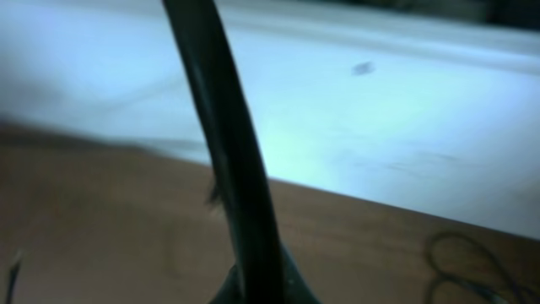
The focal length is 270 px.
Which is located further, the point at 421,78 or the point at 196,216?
the point at 196,216

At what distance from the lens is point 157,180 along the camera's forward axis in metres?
0.653

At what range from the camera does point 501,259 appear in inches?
22.23

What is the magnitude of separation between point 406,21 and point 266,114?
26.4cm

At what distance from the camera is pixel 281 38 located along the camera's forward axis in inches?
15.55

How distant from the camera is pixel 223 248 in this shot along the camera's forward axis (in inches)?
21.90

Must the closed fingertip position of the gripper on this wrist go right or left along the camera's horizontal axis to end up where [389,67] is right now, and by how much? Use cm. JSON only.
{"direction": "right", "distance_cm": 17.3}

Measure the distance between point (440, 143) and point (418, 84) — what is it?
135mm

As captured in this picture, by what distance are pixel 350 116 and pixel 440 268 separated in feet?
1.211

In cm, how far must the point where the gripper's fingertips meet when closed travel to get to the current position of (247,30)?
37.2

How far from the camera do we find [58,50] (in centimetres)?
52.5

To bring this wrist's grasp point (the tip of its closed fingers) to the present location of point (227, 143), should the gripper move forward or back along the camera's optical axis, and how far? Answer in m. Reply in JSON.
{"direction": "back", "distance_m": 0.047}

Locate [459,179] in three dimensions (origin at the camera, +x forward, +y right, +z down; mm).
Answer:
(517, 365, 53)

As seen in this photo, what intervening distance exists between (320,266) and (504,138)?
0.384 m

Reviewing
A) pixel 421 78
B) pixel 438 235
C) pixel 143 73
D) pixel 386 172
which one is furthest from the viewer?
pixel 438 235

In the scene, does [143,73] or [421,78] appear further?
[143,73]

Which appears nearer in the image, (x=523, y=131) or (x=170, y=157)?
(x=523, y=131)

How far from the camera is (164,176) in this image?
0.659 meters

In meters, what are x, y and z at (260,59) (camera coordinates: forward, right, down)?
(0.430, -0.011, -0.144)

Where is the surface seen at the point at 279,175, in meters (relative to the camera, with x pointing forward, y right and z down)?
(0.657, 0.029, 0.057)

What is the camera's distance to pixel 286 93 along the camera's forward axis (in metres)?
0.466

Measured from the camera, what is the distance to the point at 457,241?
586mm

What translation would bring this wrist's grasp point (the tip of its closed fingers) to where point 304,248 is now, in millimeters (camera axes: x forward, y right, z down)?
(468, 75, 165)

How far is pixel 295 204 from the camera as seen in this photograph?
0.627 metres

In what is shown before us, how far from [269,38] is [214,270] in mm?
429

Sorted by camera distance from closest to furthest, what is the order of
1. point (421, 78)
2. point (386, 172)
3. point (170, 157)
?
point (421, 78) < point (386, 172) < point (170, 157)

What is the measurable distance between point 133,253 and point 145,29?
1.373ft
